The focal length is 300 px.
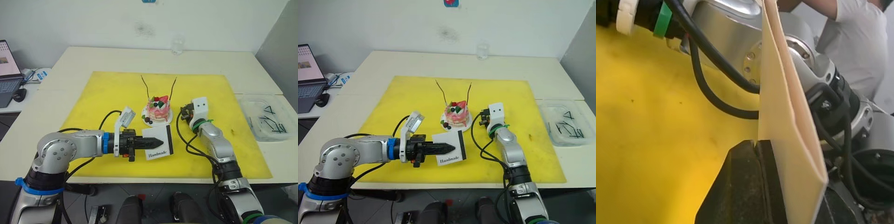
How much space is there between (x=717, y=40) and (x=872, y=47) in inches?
44.08

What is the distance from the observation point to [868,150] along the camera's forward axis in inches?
10.57

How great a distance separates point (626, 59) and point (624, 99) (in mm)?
41

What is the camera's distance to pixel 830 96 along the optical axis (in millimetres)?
239

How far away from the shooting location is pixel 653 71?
245 millimetres

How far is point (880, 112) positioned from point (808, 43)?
0.115 m

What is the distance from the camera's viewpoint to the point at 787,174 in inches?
2.54

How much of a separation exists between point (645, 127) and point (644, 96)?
0.091 ft

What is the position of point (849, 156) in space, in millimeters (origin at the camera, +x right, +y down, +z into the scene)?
(89, 38, 256)

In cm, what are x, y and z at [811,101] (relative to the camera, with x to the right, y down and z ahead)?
(5.1, -0.8, 23.4)

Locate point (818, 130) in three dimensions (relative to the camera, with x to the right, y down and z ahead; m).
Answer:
(0.060, 0.016, 0.247)

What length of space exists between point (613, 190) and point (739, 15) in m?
0.145

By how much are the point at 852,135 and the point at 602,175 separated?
20.4 cm

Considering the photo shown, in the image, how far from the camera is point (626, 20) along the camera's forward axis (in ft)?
0.668

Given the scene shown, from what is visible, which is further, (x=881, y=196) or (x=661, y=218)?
(x=881, y=196)

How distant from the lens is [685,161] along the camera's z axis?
0.215 m

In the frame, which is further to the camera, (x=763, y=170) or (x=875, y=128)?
(x=875, y=128)

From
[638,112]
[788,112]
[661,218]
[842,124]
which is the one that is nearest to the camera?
[788,112]

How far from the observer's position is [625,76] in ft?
0.721

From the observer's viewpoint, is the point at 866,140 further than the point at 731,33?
Yes

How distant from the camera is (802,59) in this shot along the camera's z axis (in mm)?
229

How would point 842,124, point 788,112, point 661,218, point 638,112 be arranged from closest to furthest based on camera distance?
point 788,112 < point 661,218 < point 638,112 < point 842,124

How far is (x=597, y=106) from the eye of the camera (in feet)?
0.617
